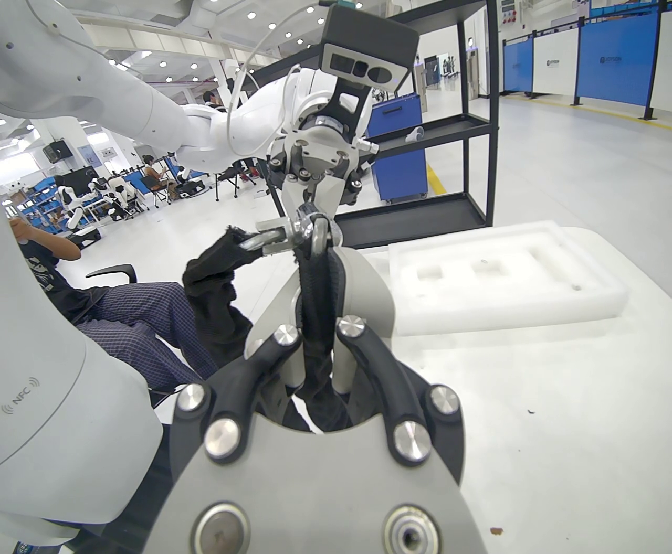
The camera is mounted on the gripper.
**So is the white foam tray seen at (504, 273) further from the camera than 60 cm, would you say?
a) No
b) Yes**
a

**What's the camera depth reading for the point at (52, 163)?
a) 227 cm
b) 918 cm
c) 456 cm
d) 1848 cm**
c

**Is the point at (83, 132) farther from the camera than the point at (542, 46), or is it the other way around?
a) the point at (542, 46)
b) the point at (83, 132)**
b

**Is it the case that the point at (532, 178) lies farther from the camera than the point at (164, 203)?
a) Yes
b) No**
b

